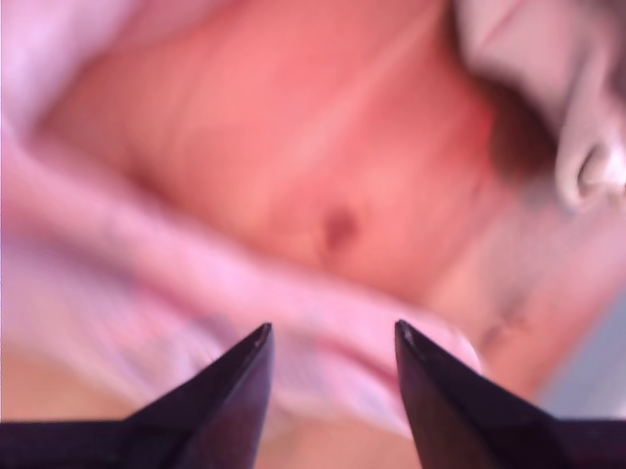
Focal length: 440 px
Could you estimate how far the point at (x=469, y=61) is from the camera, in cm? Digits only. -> 19.2
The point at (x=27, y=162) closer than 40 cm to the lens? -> Yes.
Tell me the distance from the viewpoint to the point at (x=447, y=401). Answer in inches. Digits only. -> 3.5
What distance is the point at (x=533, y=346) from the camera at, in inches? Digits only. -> 9.0
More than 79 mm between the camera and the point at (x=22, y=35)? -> Yes.
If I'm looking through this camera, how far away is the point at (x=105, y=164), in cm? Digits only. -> 16.0
